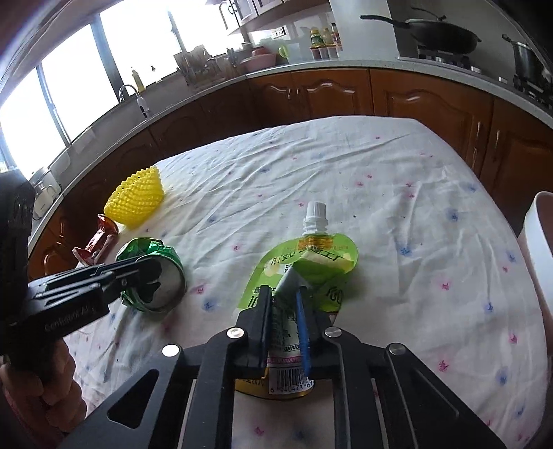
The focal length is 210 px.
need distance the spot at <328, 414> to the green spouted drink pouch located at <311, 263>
3.7 inches
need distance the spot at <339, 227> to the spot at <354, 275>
1.9 inches
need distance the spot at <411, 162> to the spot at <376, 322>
7.8 inches
